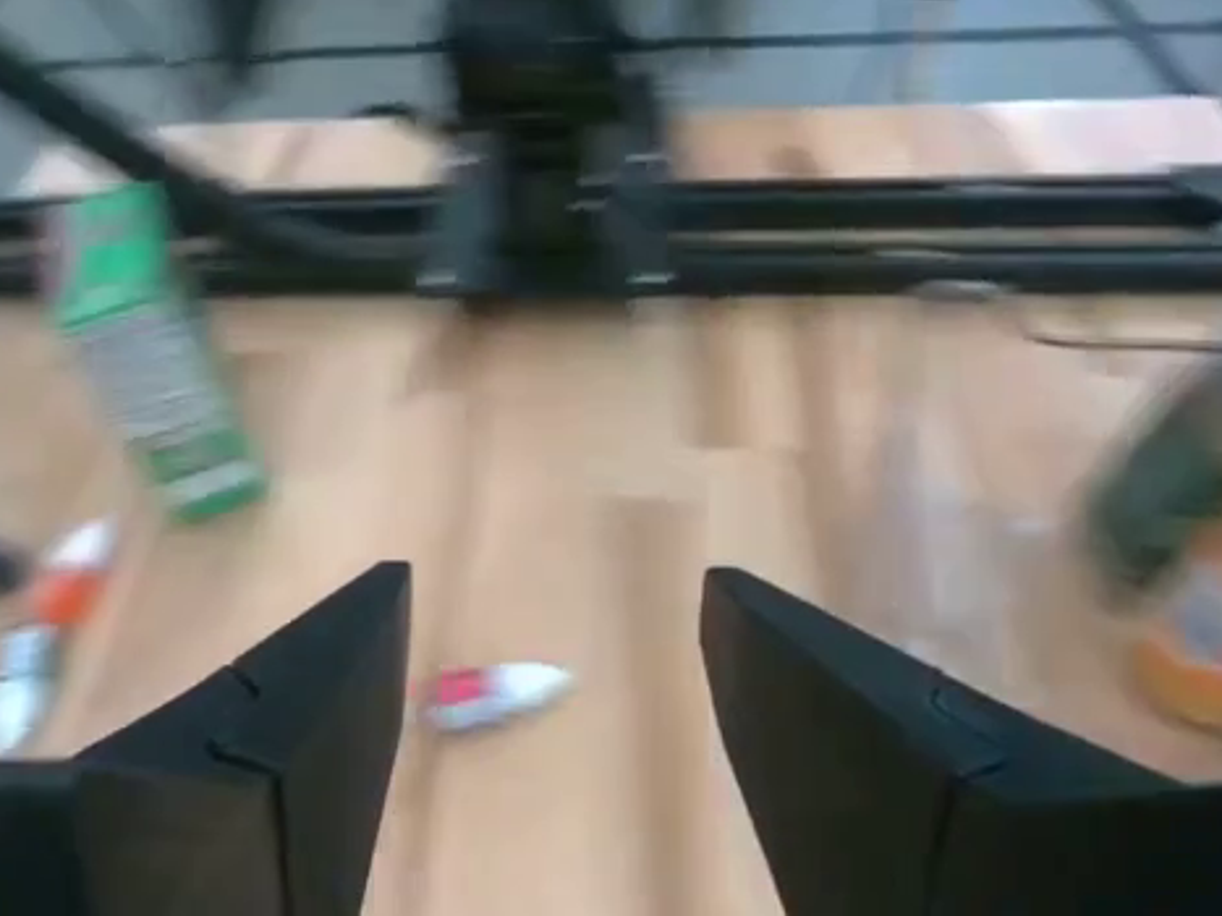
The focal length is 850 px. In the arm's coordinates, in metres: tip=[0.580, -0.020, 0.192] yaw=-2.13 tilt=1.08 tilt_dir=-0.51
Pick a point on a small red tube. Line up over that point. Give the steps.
Small red tube: at (498, 694)
Going straight down, the gripper lands: below the picture
Error right in the picture ≈ -0.024 m
Error up in the picture ≈ 0.072 m
Picture right, in the arm's axes = (cos(yaw), sin(yaw)) = (cos(-2.13), sin(-2.13)) = (-0.531, -0.848)
Picture up, in the arm's axes = (-sin(yaw), cos(yaw)) = (0.848, -0.531)
Move = error right × picture right + error up × picture up = -0.024 × (-0.531, -0.848) + 0.072 × (0.848, -0.531) = (0.074, -0.018) m
New position = tip + move = (0.580, -0.020) + (0.074, -0.018) = (0.654, -0.038) m
Length of the move = √(0.074² + (-0.018)²) = 0.076 m
Lined up already (within 0.02 m)? 0.076 ≥ 0.02, so no
